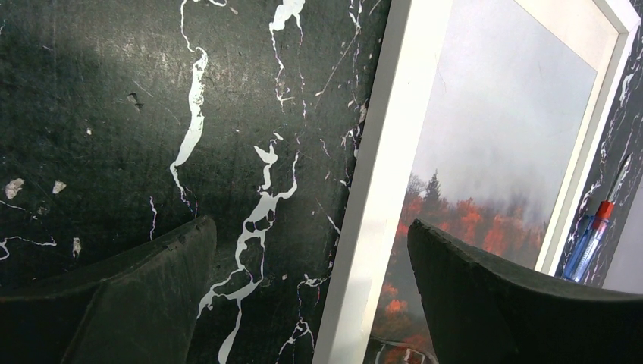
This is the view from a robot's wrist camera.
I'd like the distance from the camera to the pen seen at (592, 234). ~44.5 cm.
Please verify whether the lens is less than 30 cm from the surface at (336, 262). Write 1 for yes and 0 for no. 1
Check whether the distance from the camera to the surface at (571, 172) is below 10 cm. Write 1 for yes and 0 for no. 0
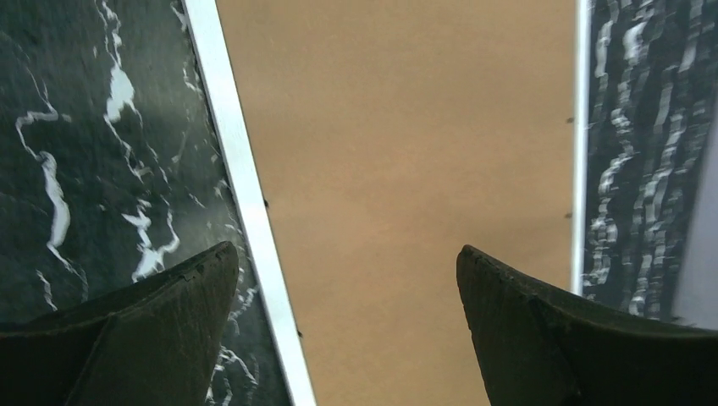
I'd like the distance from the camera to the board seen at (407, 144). ~27.1 cm.
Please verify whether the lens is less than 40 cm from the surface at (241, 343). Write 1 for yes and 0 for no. 1
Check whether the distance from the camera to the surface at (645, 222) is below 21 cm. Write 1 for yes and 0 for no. 0
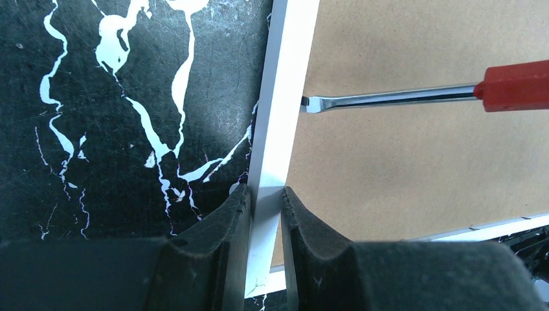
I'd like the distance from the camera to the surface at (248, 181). ~14.7 cm.
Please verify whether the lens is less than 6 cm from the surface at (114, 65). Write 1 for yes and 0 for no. 0
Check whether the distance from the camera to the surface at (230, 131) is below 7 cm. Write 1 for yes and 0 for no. 0
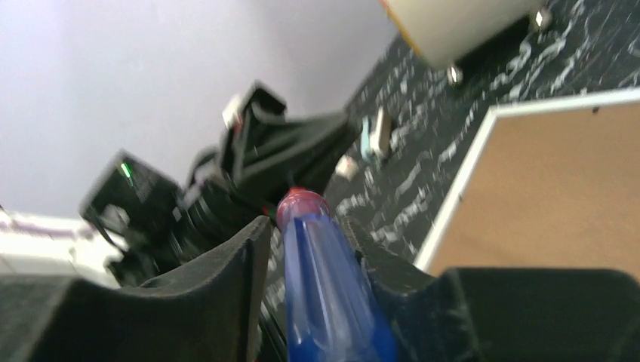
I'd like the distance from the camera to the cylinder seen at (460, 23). ~42.4 cm.
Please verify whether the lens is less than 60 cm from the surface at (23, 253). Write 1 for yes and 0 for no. 1
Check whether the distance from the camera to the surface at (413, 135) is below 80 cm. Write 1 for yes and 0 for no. 1
